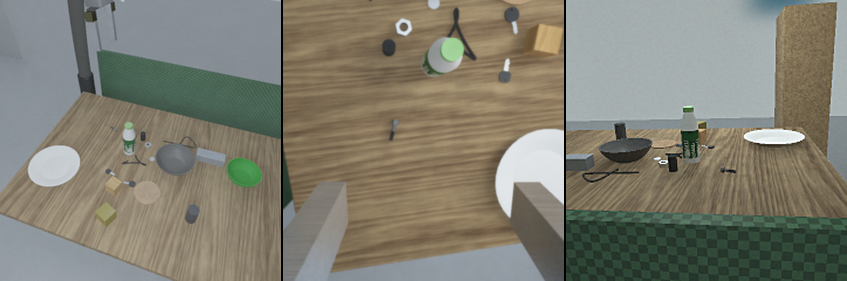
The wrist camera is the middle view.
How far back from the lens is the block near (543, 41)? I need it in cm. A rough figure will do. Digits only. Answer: 52
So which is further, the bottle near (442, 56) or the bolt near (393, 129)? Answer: bolt
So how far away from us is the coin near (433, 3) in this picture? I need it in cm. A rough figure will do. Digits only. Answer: 53
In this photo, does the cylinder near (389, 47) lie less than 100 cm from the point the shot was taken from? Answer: Yep
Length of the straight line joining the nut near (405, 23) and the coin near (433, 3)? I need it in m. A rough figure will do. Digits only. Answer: 0.06
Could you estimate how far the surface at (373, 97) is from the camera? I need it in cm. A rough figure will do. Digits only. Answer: 55
